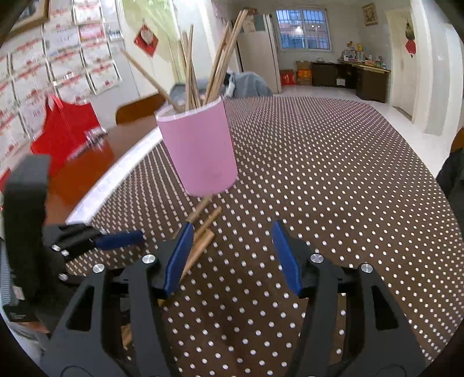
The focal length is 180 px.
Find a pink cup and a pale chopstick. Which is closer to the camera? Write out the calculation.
Pink cup: pixel (195, 136), depth ≈ 18.5 cm
Pale chopstick: pixel (174, 105), depth ≈ 21.5 cm
Compare the depths: 18.5 < 21.5
Closer: pink cup
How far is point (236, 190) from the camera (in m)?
0.24
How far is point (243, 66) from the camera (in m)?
3.08
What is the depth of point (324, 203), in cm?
19.1
